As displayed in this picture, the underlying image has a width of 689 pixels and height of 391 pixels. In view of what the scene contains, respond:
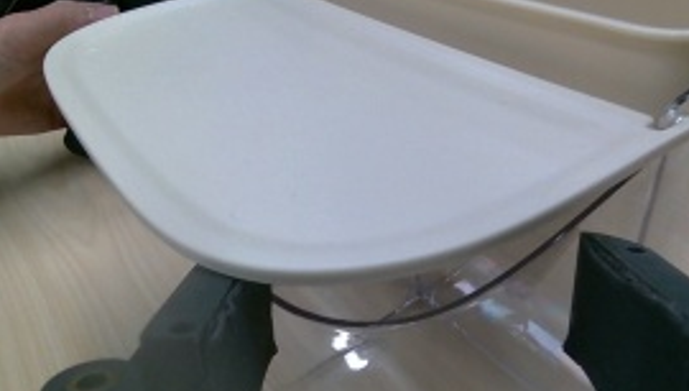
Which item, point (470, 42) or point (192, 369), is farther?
point (470, 42)

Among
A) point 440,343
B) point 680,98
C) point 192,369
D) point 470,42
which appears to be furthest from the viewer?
point 440,343

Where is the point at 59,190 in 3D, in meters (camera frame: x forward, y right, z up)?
(0.375, -0.186, 0.003)

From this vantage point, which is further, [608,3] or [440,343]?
[440,343]

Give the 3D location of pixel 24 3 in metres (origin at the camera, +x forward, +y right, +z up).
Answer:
(0.346, -0.189, 0.112)

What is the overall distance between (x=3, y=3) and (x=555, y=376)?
363 millimetres

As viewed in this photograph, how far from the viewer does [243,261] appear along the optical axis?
8.0 centimetres

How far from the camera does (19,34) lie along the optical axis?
30.7 cm

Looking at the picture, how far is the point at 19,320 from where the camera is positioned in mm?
281

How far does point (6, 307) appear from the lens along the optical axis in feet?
0.953

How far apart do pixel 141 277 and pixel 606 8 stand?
0.796 feet

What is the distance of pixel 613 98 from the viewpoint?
0.354 ft

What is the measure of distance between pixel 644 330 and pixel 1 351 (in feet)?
0.935

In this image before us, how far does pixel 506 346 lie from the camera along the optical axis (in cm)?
21.4

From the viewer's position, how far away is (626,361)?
79 mm

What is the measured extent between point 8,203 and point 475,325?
315mm

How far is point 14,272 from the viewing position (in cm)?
31.3

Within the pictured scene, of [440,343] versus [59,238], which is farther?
[59,238]

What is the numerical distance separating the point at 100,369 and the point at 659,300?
0.240 ft

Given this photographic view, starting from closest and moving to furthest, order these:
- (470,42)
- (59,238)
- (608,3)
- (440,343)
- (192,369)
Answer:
(192,369) < (470,42) < (608,3) < (440,343) < (59,238)

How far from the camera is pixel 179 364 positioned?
7.0 centimetres

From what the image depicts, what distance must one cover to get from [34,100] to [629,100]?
353mm

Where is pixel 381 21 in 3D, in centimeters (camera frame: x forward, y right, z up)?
(17.9, 1.2, 5.5)
